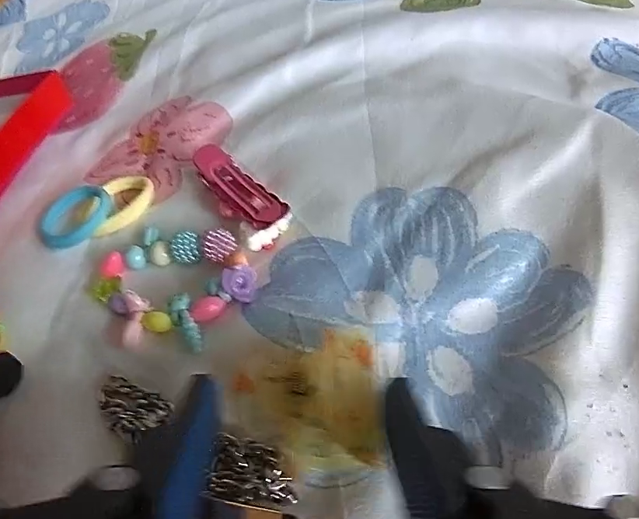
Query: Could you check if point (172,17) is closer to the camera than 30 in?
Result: yes
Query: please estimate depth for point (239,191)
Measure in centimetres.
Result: 18.4 cm
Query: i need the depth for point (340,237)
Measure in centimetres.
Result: 16.8 cm
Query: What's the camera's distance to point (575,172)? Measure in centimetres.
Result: 16.1 cm
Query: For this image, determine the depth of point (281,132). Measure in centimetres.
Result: 20.8 cm
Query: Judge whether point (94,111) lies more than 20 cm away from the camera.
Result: yes
